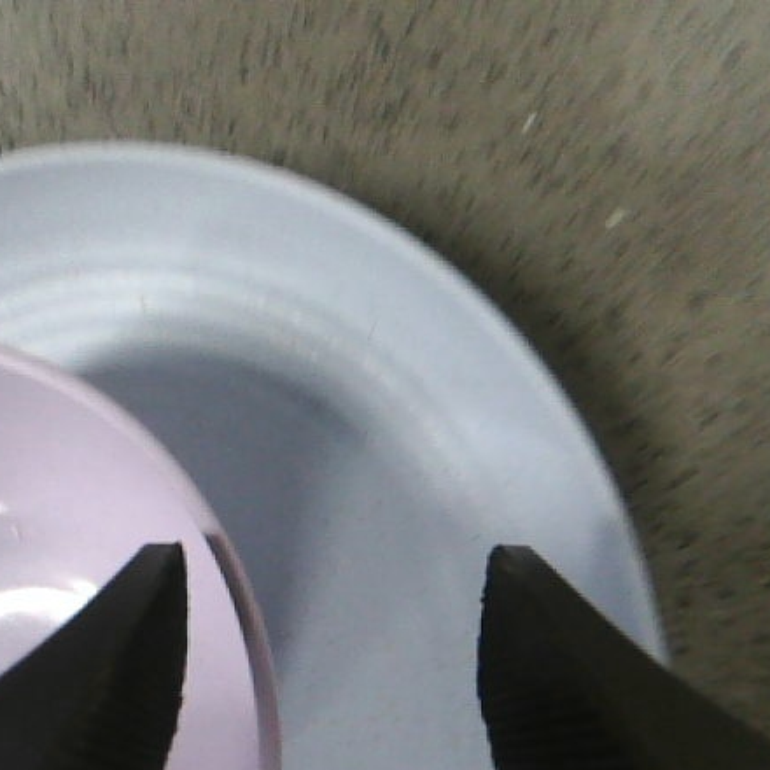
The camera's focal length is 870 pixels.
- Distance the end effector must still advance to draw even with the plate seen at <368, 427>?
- 7.1 centimeters
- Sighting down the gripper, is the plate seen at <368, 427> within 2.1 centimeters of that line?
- yes
